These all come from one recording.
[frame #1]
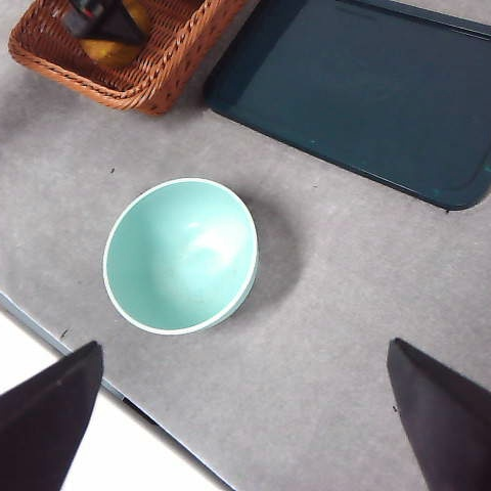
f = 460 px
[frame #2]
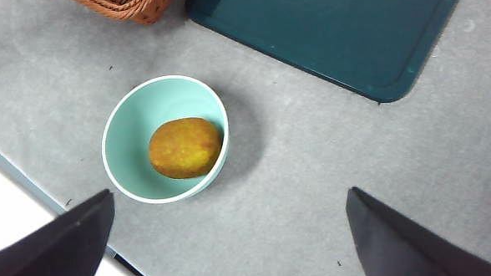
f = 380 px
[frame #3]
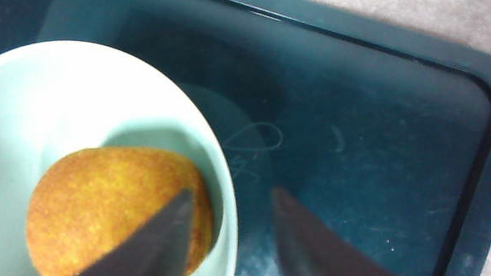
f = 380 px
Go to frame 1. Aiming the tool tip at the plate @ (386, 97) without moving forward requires 12 centimeters right and 5 centimeters up.
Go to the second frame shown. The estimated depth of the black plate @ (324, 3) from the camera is 41 centimeters.
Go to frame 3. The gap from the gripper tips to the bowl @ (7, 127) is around 10 centimeters.
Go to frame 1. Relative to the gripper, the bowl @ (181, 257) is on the left.
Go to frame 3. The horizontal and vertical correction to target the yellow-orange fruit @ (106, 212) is 4 centimeters left and 1 centimeter down.
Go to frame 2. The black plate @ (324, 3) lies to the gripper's right.
